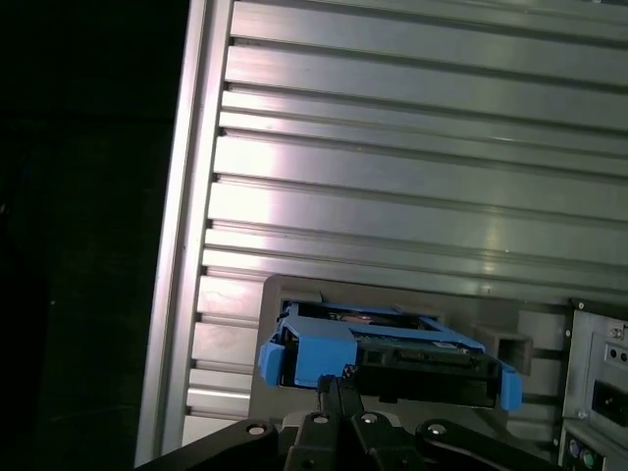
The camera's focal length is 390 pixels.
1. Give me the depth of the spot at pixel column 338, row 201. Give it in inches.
13.1
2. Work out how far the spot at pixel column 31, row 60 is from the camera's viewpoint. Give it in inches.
44.6
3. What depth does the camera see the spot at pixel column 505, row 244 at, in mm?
335
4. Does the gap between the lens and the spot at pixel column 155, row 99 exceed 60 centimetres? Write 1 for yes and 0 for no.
1
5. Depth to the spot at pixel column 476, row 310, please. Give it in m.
0.328
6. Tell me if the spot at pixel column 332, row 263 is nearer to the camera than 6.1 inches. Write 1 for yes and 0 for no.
0
